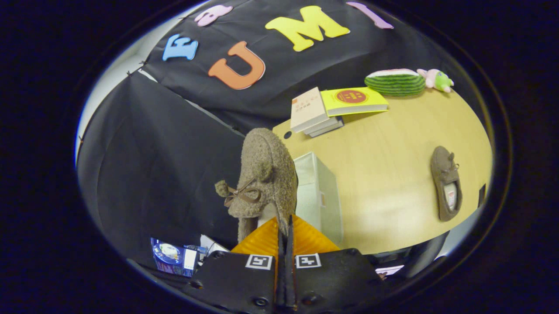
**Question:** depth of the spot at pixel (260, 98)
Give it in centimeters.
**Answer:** About 77.5 cm.

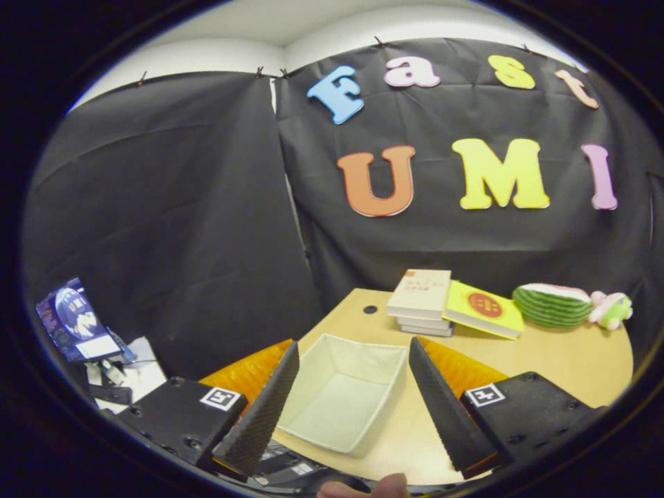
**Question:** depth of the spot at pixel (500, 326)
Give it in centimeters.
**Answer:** About 43.8 cm.

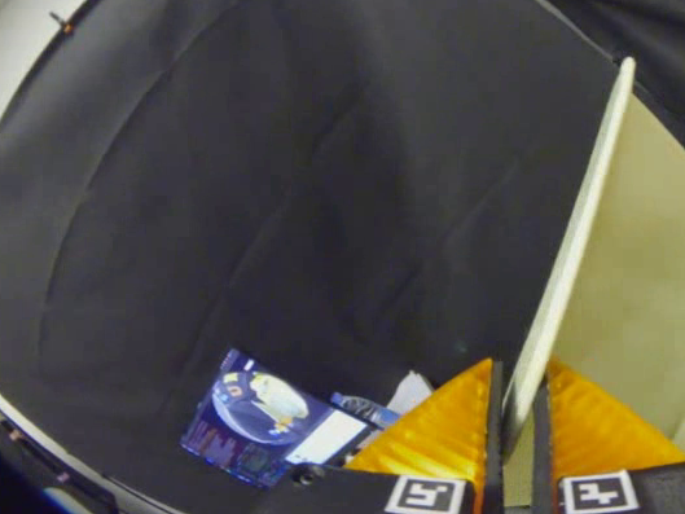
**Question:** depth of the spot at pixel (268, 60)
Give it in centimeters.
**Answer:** About 76.9 cm.

